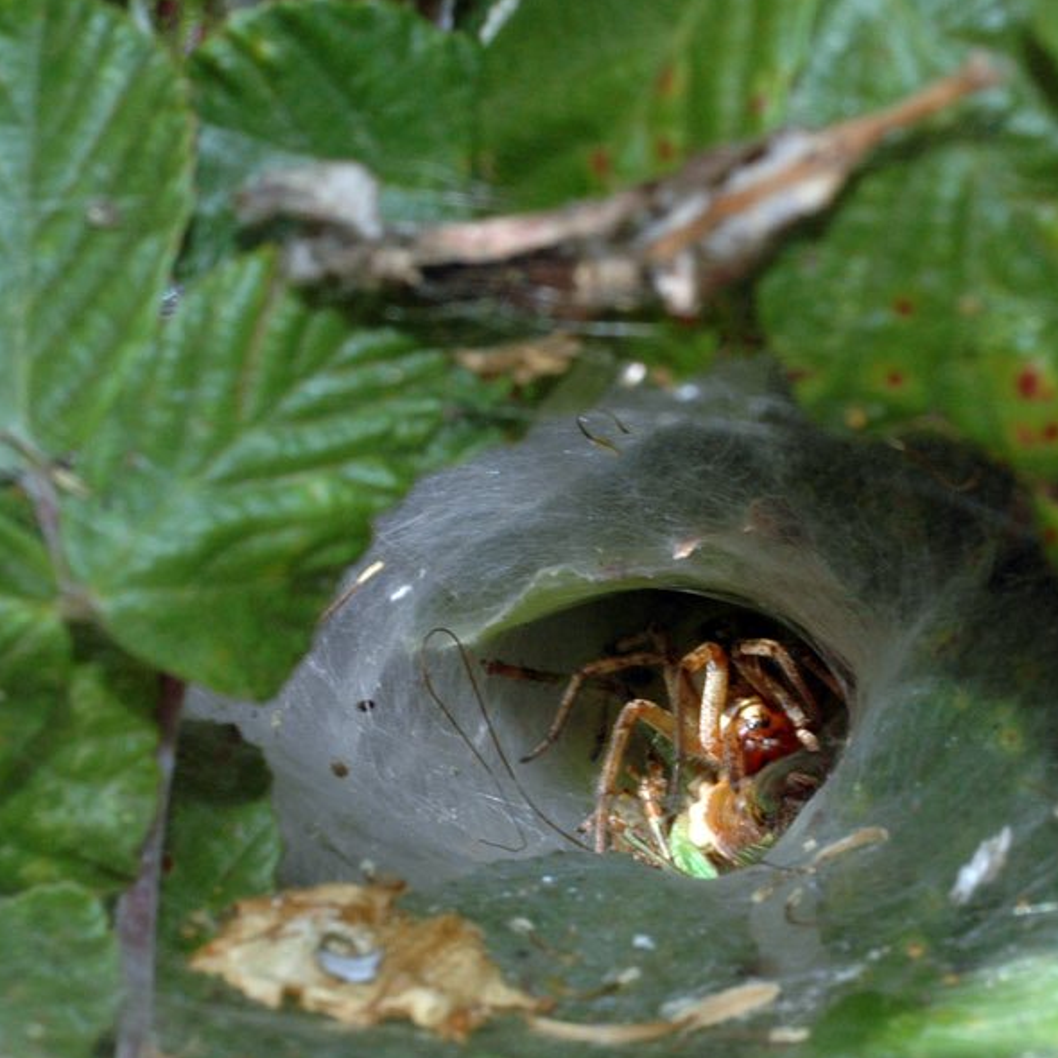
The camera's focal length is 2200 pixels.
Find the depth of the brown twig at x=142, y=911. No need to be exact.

0.13 m

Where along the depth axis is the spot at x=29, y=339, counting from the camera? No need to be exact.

0.12 m

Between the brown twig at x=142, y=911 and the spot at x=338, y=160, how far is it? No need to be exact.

0.04 m

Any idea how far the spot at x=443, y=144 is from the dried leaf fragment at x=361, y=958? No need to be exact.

0.05 m

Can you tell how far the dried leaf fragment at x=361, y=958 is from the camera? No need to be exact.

0.14 m

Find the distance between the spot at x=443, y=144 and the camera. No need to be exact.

0.12 m

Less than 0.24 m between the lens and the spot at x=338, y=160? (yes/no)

yes

